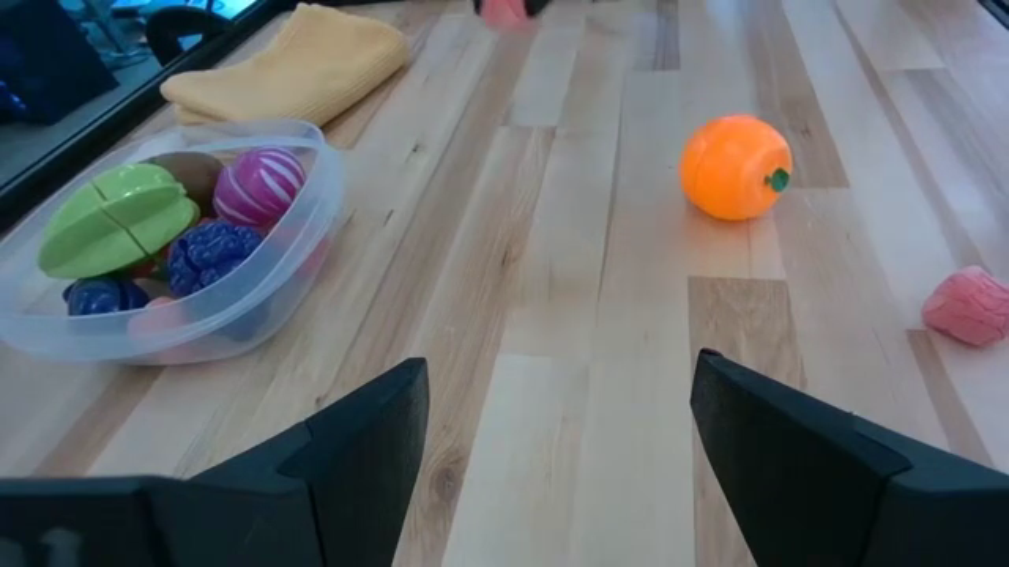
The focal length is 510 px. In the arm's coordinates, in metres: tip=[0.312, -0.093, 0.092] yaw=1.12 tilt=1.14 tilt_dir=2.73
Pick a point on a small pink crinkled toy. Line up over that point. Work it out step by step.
Small pink crinkled toy: pixel (965, 312)
Going straight down, the gripper lands at: (564, 553)
Gap right in the picture ≈ 0.172 m
Gap up in the picture ≈ 0.078 m
Picture right, in the arm's axes = (cos(yaw), sin(yaw)) = (cos(1.12), sin(1.12)) = (0.436, 0.900)
Picture up, in the arm's axes = (-sin(yaw), cos(yaw)) = (-0.900, 0.436)
Move = gap right × picture right + gap up × picture up = 0.172 × (0.436, 0.900) + 0.078 × (-0.900, 0.436) = (0.005, 0.189) m
Goal = tip + move = (0.312, -0.093) + (0.005, 0.189) = (0.317, 0.096) m
Distance to move = √(0.005² + 0.189²) = 0.189 m
Lined up before the move (within 0.02 m)? 0.189 ≥ 0.02, so no
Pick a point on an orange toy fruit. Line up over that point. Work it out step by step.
Orange toy fruit: pixel (737, 155)
Going straight down, the gripper lands at: (564, 553)
Gap right in the picture ≈ 0.101 m
Gap up in the picture ≈ 0.168 m
Picture right, in the arm's axes = (cos(yaw), sin(yaw)) = (cos(1.12), sin(1.12)) = (0.436, 0.900)
Picture up, in the arm's axes = (-sin(yaw), cos(yaw)) = (-0.900, 0.436)
Move = gap right × picture right + gap up × picture up = 0.101 × (0.436, 0.900) + 0.168 × (-0.900, 0.436) = (-0.107, 0.164) m
Goal = tip + move = (0.312, -0.093) + (-0.107, 0.164) = (0.205, 0.071) m
Distance to move = √((-0.107)² + 0.164²) = 0.196 m
Lined up before the move (within 0.02 m)? 0.196 ≥ 0.02, so no
